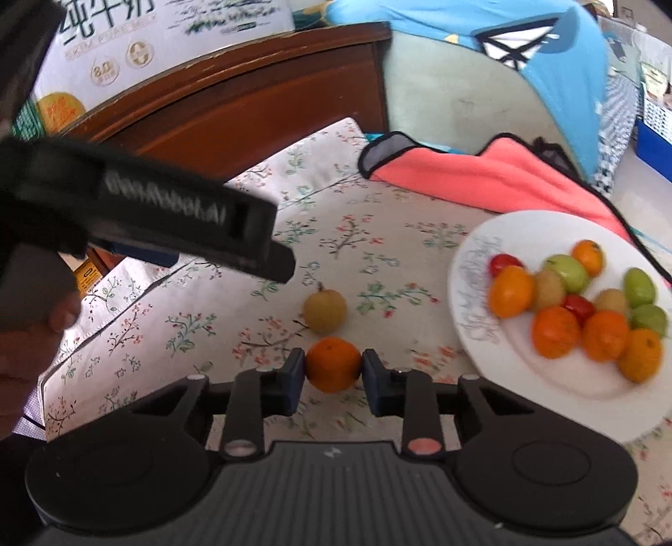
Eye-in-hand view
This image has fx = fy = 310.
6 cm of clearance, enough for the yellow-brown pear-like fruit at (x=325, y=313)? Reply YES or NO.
YES
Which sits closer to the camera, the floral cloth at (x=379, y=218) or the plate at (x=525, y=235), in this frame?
plate
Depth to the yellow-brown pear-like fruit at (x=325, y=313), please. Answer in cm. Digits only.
19.1
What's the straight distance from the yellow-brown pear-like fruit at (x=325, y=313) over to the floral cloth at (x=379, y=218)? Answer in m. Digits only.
0.127
